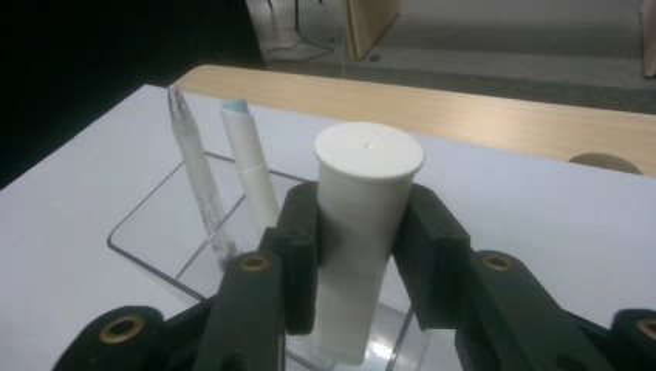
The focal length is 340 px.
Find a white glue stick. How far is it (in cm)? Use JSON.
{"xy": [237, 119], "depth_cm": 13.4}
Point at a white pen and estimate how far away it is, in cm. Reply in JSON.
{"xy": [183, 122], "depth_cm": 15.9}
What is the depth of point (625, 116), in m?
0.295
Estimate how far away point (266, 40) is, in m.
2.167
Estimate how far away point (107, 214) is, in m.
0.313
